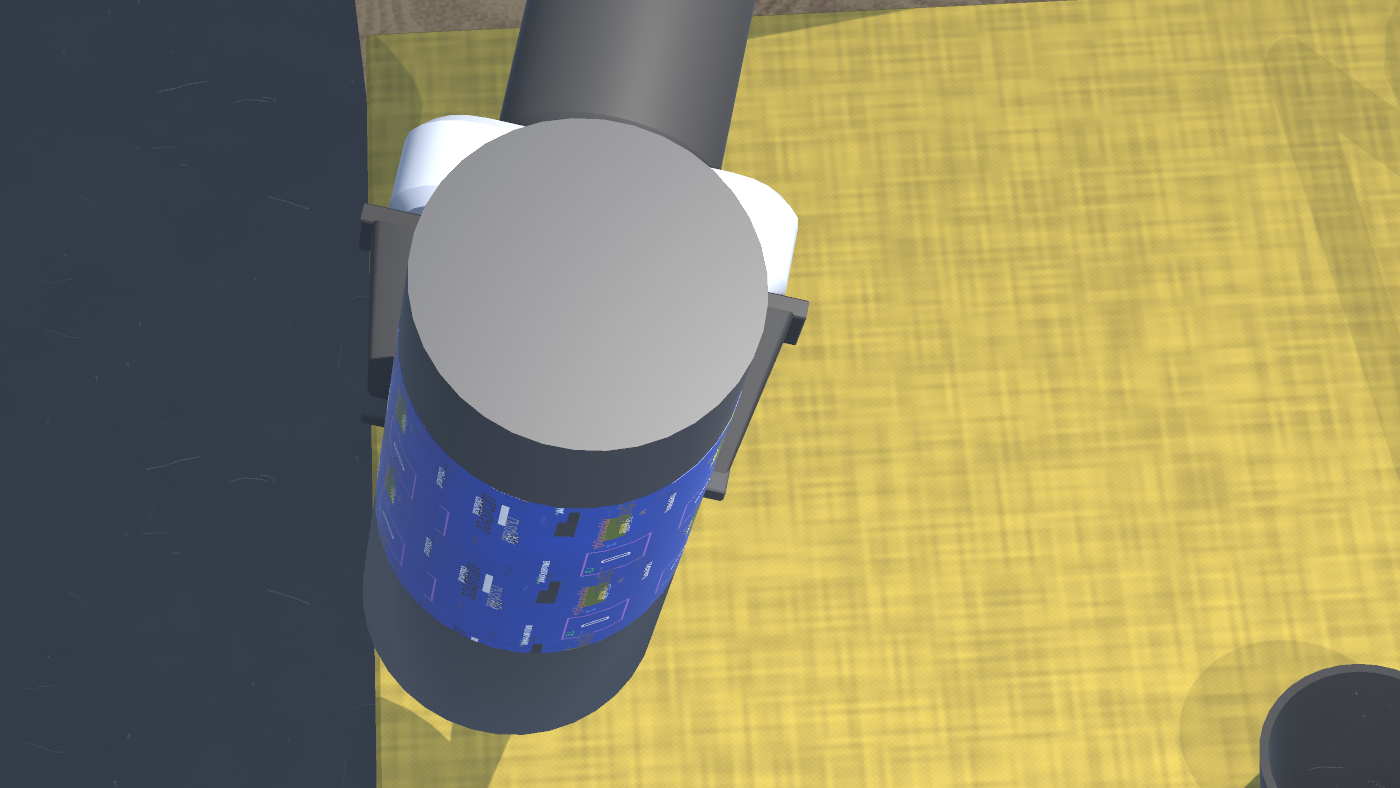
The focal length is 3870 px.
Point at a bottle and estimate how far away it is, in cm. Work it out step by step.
Pixel: (554, 417)
Endpoints: (392, 369), (707, 483)
Span in pixels = sqrt((707 - 392)^2 + (483 - 369)^2) = 335 px
Actual span ≈ 8.6 cm
Depth = focal length * actual span / span in pixels = 3870 * 8.6 / 335 = 99.3 cm
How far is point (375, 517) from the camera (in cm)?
107.8
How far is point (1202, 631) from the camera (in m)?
1.37
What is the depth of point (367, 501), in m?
2.28
